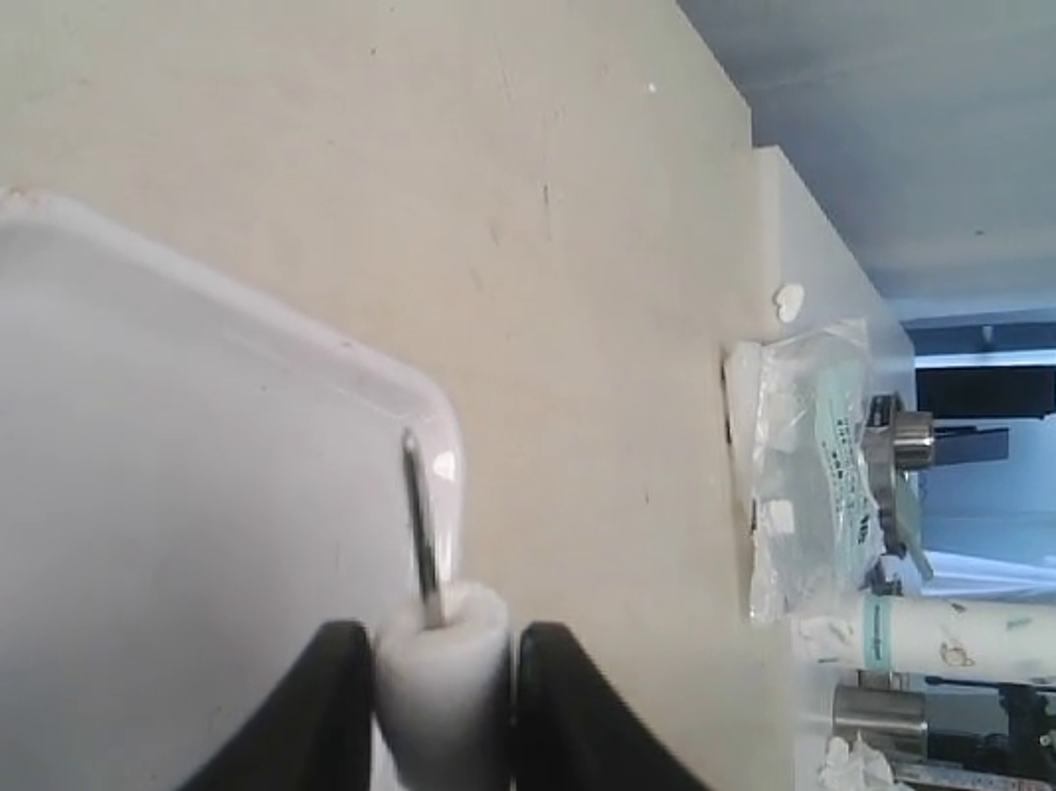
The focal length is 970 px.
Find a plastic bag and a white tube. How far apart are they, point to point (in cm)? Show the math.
Plastic bag: pixel (817, 519), depth ≈ 74.6 cm
White tube: pixel (979, 641), depth ≈ 80.1 cm
Difference in the image plane ≈ 18.4 cm
Depth difference = 80.1 − 74.6 = 5.5 cm
Total distance = √(difference in the image plane² + depth difference²) = √(18.4² + 5.5²) = 19.2 cm
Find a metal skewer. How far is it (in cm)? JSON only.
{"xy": [416, 483], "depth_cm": 29.9}
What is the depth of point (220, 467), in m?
0.234
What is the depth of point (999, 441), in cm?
515.9
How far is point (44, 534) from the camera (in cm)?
19.1
